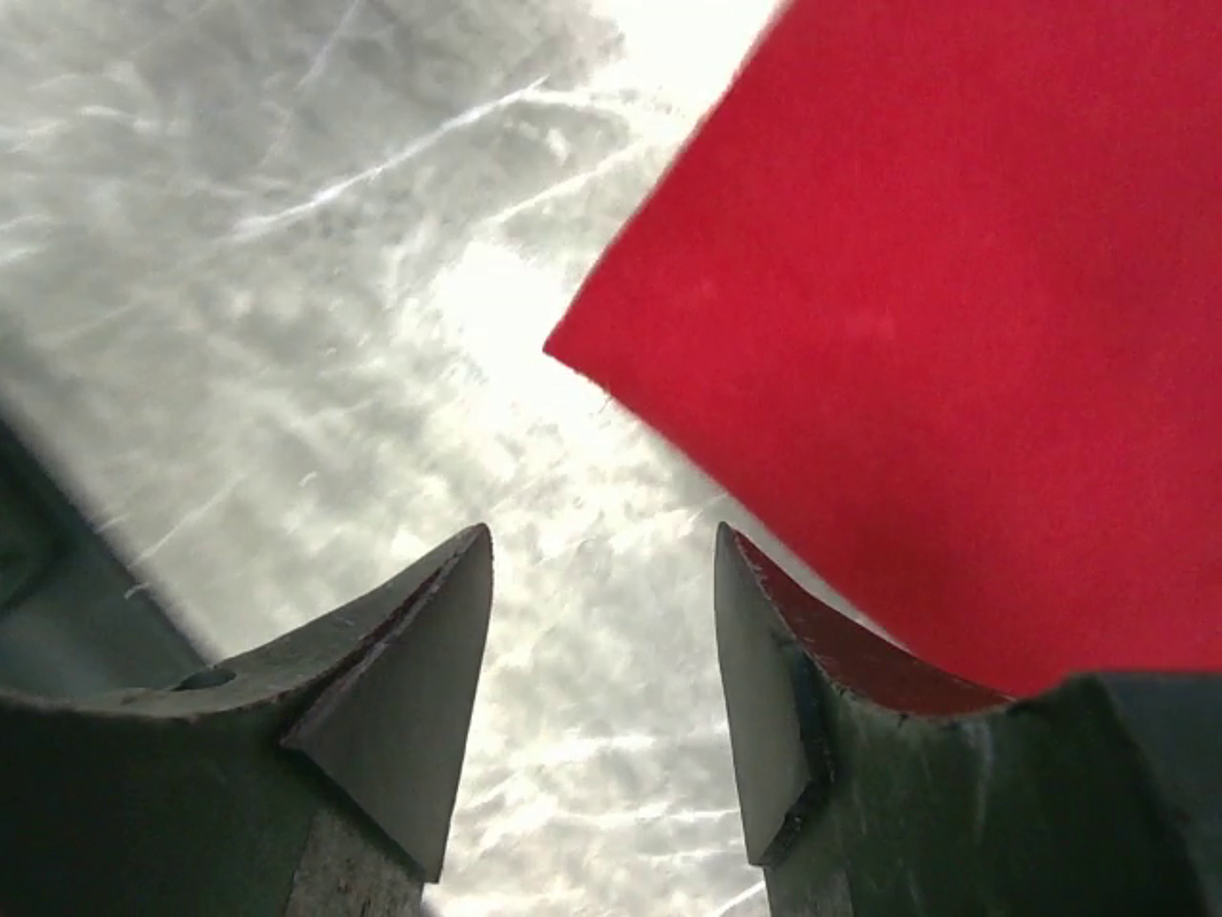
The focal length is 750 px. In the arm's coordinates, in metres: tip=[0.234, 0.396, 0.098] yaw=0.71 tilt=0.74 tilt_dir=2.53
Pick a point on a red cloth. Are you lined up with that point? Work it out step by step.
Red cloth: pixel (913, 295)
Where the gripper would land if it went straight down: (671, 471)
Offset right in the image ≈ 0.065 m
Offset up in the image ≈ 0.051 m
Image right, in the arm's axes = (cos(yaw), sin(yaw)) = (cos(0.71), sin(0.71)) = (0.758, 0.652)
Image up, in the arm's axes = (-sin(yaw), cos(yaw)) = (-0.652, 0.758)
Move = offset right × image right + offset up × image up = 0.065 × (0.758, 0.652) + 0.051 × (-0.652, 0.758) = (0.016, 0.081) m
Target = tip + move = (0.234, 0.396) + (0.016, 0.081) = (0.250, 0.477) m
Distance to move = √(0.016² + 0.081²) = 0.083 m
Lined up (within 0.02 m)? 0.083 ≥ 0.02, so no
